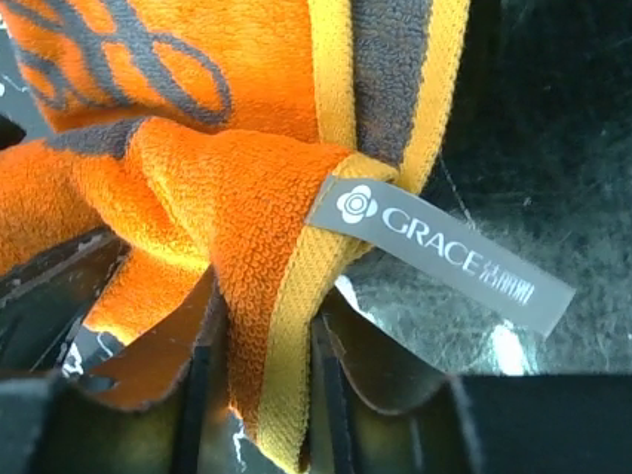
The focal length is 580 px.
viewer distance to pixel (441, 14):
4.4 in.
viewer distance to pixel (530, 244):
5.6 in.
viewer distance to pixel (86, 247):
5.8 in.
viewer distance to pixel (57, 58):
6.3 in.
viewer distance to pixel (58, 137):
6.2 in.
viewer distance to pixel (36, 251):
6.2 in.
